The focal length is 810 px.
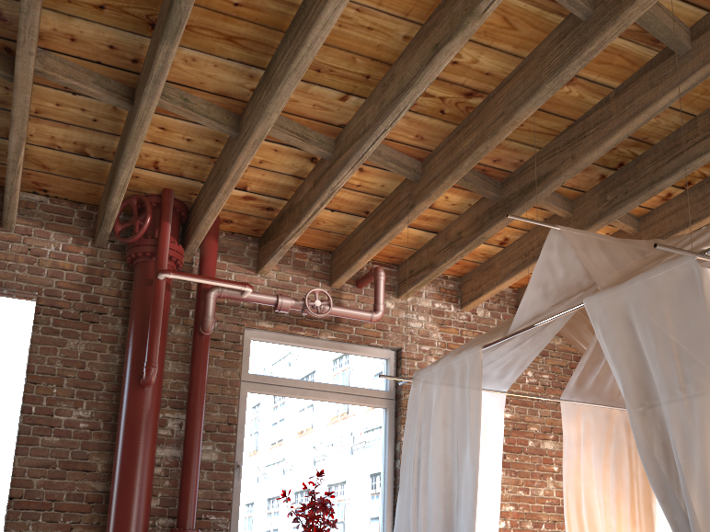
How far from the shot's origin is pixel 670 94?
4.08 metres

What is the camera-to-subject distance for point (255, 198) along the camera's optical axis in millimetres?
5621

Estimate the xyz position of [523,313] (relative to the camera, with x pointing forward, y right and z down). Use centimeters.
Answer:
(425, 89, 25)

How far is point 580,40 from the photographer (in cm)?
384

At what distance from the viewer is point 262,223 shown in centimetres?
595

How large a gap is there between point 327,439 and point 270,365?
70 cm

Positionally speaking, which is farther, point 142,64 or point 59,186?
point 59,186

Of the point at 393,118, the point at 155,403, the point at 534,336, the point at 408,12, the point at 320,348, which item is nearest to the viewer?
the point at 408,12

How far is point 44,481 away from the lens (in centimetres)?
500

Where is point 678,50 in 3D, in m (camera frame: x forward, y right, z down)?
(4.02, 1.55, -1.03)

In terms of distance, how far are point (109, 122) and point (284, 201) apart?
131cm

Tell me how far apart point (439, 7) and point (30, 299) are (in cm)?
337

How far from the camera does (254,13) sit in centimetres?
399

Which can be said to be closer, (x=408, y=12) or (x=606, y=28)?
(x=606, y=28)

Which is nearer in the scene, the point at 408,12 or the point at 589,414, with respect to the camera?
the point at 408,12

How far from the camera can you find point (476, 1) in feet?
11.7

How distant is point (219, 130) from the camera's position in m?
4.69

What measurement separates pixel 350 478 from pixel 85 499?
6.28 feet

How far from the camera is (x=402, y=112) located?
13.9 feet

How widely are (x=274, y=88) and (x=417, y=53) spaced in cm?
72

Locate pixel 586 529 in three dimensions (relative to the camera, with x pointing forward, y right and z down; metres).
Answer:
(5.01, 1.48, 1.68)

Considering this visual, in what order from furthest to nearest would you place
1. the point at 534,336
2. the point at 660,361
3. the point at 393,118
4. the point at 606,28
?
1. the point at 534,336
2. the point at 393,118
3. the point at 606,28
4. the point at 660,361

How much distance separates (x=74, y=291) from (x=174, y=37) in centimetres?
237
